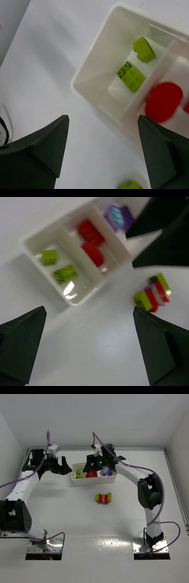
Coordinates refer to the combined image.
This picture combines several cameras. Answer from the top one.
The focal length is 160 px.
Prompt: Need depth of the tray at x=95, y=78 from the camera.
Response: Estimated at 265mm.

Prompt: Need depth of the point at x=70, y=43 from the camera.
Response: Estimated at 379mm.

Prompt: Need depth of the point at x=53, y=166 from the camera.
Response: Estimated at 106mm.

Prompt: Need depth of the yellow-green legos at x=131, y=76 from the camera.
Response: Estimated at 257mm.

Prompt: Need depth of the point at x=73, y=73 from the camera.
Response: Estimated at 367mm.

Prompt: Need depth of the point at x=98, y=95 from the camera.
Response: Estimated at 260mm.

